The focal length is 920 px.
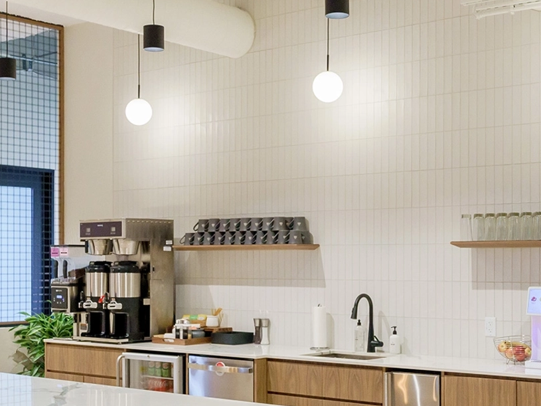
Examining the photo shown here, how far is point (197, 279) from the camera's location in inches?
289

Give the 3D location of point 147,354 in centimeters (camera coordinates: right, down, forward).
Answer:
(-88, 109, 660)

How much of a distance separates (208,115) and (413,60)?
189cm

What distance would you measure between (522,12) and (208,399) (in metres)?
3.12

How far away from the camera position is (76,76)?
8.34 m

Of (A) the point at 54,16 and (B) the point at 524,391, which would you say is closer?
(B) the point at 524,391

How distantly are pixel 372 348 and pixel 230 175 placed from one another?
6.15 feet

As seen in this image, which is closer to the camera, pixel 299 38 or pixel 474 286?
pixel 474 286

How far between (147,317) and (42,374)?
1.17 m

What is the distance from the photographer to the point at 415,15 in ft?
20.1

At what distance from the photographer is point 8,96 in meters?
8.16

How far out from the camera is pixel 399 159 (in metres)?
6.14

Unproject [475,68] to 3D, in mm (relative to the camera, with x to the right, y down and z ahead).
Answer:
(1286, -833, 5797)

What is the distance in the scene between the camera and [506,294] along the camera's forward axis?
18.2 ft

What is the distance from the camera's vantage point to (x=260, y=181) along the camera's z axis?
274 inches

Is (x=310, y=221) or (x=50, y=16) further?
(x=50, y=16)

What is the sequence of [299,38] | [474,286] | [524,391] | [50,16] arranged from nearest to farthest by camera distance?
[524,391]
[474,286]
[299,38]
[50,16]

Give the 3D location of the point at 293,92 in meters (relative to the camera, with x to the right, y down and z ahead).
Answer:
(0.17, -0.80, 6.79)

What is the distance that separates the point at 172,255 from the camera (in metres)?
7.41

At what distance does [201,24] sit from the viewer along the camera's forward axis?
6.71m

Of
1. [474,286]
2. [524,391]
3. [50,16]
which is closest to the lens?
[524,391]

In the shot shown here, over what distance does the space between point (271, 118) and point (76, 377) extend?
2.48 meters

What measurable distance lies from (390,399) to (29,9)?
4684 mm
